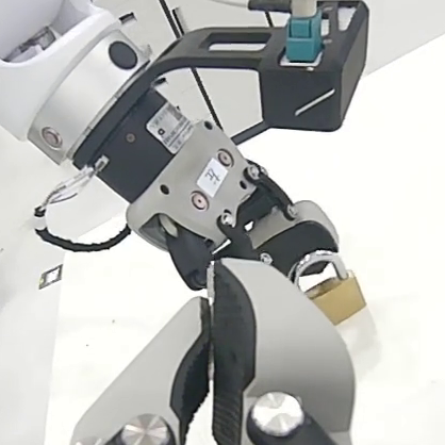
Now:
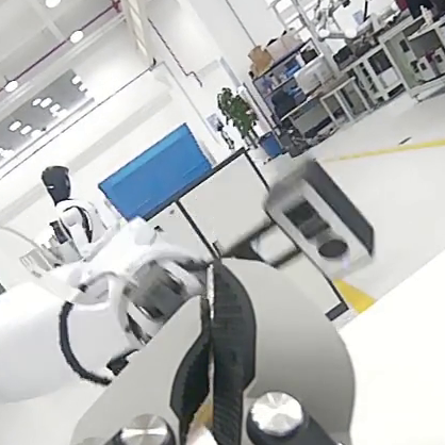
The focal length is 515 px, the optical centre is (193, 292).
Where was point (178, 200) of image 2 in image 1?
out of view
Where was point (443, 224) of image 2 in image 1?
[417, 36]
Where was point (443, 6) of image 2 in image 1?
out of view
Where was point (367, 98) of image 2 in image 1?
out of view
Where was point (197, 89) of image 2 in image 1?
out of view
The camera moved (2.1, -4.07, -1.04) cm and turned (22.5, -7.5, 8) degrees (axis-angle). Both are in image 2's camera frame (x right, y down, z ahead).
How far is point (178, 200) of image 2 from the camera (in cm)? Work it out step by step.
Same point in image 1: out of view, so can't triangulate
Estimated depth ~ 227.4 cm
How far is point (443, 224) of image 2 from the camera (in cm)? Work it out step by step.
Same point in image 1: (417, 36)
Lens distortion: small
Corrected for the turn = (417, 36) rotated by (-22.5, 7.5, -8) degrees = (447, 218)
Disparity in y = 218 - 224 = -6 px, too small to triangulate
Estimated depth ~ 267.7 cm
